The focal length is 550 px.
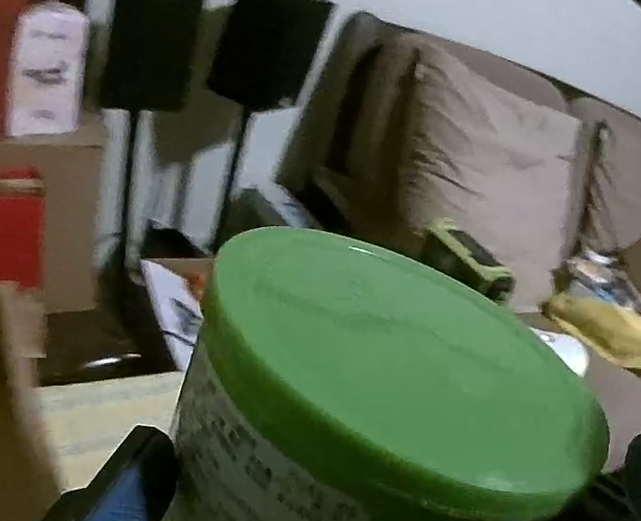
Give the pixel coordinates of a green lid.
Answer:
(388, 353)

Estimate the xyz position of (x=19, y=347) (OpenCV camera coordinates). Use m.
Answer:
(-0.199, 0.054, 0.320)

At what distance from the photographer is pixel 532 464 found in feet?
0.26

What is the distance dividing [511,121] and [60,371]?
0.99m

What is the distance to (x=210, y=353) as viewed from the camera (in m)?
0.09

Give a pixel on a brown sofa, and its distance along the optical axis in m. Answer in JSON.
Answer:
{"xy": [496, 147], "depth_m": 1.098}

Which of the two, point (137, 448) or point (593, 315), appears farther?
point (593, 315)

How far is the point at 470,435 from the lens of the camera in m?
0.08

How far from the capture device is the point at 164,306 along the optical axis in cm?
76.1

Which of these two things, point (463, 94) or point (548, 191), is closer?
point (463, 94)

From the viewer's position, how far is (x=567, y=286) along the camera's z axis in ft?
3.96

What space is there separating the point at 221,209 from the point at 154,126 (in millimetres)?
226

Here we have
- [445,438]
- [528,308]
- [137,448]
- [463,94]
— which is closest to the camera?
[445,438]

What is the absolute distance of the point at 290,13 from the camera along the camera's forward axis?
2.902 ft

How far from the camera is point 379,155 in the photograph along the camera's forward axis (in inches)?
44.18

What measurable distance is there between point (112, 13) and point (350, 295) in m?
0.73

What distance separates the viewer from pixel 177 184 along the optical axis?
118.6 cm

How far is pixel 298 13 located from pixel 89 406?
74.1 cm

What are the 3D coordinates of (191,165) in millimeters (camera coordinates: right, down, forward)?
(-285, -207, 1180)
